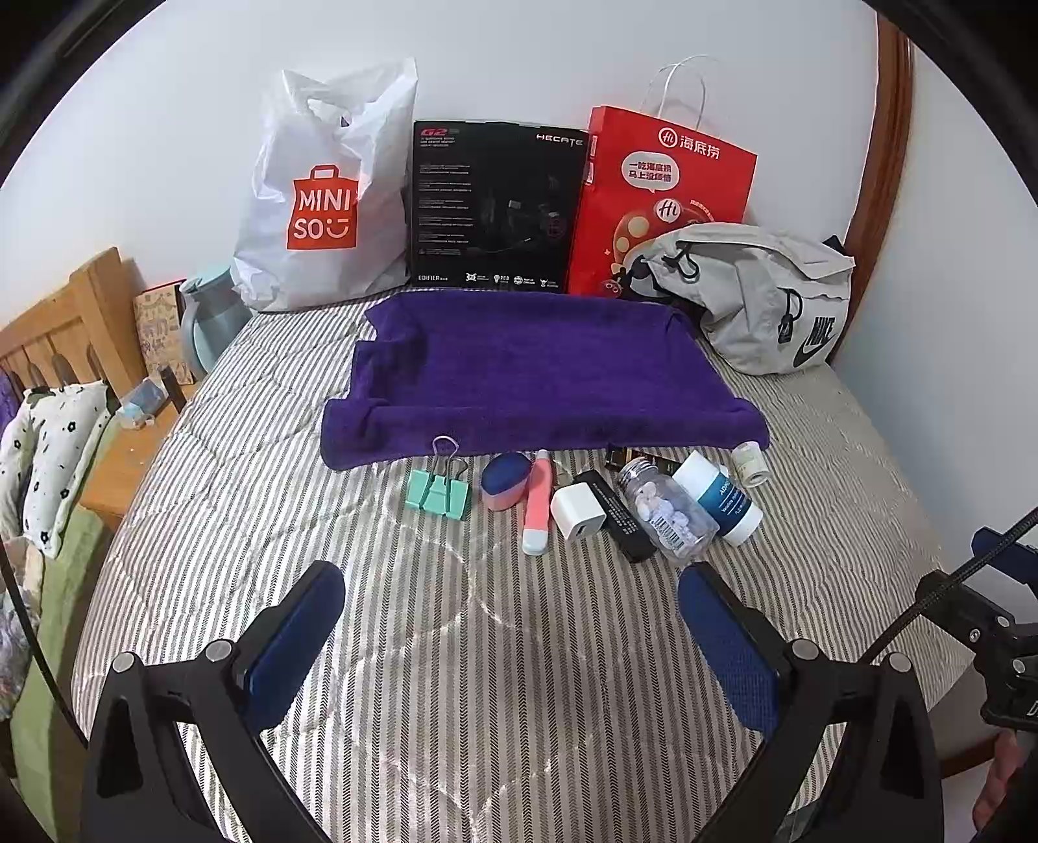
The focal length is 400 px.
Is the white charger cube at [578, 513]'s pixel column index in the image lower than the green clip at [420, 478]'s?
no
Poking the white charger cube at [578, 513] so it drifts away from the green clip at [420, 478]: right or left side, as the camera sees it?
left
